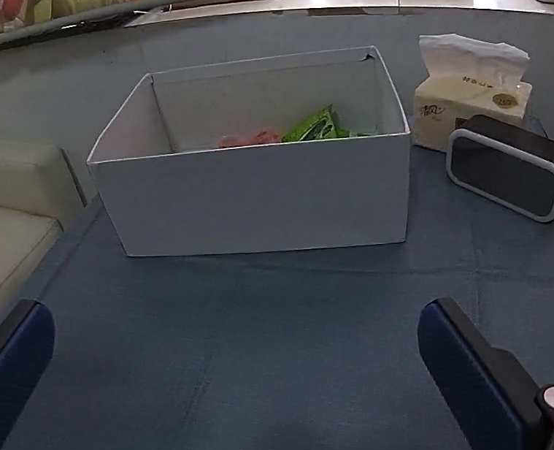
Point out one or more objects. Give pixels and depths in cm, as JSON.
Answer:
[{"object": "packets", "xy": [316, 126], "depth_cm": 50.4}, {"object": "black-and-white speaker", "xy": [509, 174], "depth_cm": 40.7}, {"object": "tissue pack", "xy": [470, 102], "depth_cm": 45.5}]

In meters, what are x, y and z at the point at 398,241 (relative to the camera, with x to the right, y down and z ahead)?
(0.116, 0.017, 0.421)

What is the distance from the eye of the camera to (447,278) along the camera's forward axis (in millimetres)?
380

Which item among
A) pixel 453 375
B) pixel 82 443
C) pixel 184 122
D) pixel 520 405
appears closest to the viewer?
pixel 520 405

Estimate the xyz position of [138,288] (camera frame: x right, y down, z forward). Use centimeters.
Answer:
(-13.3, 6.3, 42.1)

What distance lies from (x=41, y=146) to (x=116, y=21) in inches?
15.87

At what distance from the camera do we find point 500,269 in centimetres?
37.6

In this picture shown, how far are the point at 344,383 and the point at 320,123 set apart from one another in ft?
0.97

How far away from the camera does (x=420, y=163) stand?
0.51 m

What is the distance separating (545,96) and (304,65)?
40.7cm

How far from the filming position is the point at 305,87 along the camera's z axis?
52.8cm

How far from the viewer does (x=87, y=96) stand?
843mm

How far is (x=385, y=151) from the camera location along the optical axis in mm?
354

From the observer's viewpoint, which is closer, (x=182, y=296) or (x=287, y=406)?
(x=287, y=406)

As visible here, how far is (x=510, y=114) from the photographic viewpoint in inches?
16.87

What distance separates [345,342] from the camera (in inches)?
13.77

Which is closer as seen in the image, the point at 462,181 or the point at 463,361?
the point at 463,361
